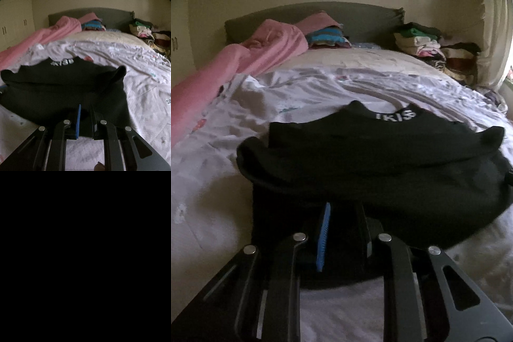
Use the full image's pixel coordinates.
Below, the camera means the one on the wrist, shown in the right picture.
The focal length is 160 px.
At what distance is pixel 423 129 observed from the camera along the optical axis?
0.799 ft

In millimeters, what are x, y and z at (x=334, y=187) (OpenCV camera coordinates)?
(-7, 15, 151)

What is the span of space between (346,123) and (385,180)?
0.388 feet

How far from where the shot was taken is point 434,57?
111.1 centimetres

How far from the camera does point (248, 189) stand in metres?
0.170

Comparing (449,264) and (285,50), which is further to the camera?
(285,50)

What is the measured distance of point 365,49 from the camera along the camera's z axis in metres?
1.163

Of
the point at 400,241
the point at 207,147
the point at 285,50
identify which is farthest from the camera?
the point at 285,50

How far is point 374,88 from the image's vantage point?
40.4 centimetres

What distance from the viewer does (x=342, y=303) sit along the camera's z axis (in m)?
0.102

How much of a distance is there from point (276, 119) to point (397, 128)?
0.640 ft

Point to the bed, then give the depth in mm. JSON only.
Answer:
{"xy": [209, 200], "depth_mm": 157}

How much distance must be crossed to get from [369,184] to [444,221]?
0.086m

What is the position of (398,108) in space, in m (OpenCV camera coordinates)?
(0.120, -0.133, 0.313)

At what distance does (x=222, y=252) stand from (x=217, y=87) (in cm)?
51.5

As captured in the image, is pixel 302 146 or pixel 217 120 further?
pixel 217 120

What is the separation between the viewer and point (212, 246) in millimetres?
120

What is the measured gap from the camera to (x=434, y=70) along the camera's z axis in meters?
0.826
